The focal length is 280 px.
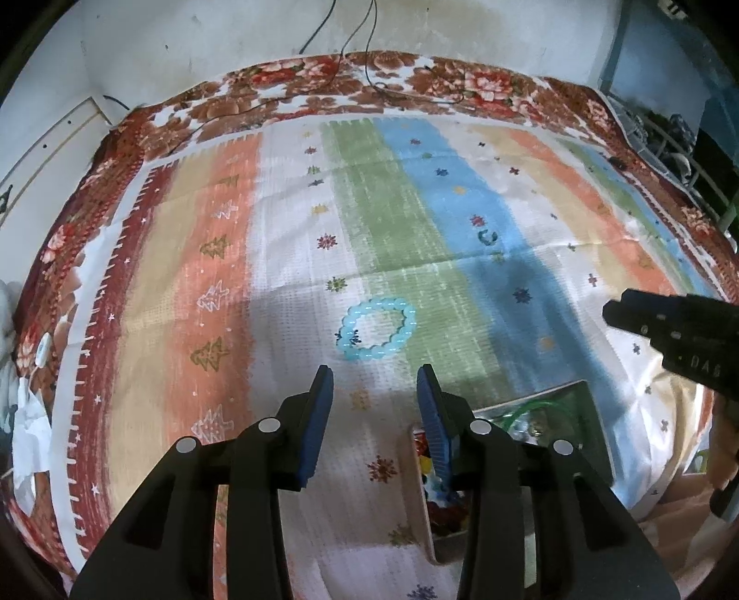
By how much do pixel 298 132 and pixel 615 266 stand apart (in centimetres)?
60.6

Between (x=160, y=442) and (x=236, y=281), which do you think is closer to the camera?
(x=160, y=442)

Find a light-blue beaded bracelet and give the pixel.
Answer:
(376,328)

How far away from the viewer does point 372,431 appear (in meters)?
0.208

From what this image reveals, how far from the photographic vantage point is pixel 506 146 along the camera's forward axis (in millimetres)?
485

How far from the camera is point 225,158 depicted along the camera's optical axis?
16.34 inches

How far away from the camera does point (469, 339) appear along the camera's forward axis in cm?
25.6

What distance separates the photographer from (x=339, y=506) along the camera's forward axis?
170 mm

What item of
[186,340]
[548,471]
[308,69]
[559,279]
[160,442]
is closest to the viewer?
[548,471]

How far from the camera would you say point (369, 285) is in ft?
0.925

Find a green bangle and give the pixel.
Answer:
(531, 408)

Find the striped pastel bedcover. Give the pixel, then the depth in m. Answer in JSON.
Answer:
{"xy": [231, 285], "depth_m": 0.272}

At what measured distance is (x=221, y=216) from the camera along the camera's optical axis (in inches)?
12.91

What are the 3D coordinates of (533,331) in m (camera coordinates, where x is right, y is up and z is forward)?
(0.163, -0.028, 0.260)

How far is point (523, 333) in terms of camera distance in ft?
0.850

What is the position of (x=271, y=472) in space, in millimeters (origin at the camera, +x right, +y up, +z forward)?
(-27, -44, 61)

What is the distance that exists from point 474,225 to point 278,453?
1.112 ft

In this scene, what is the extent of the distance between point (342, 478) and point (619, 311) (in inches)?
9.01

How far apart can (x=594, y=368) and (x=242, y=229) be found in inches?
17.19

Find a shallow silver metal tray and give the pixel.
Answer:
(422, 499)

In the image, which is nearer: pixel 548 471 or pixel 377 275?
pixel 548 471
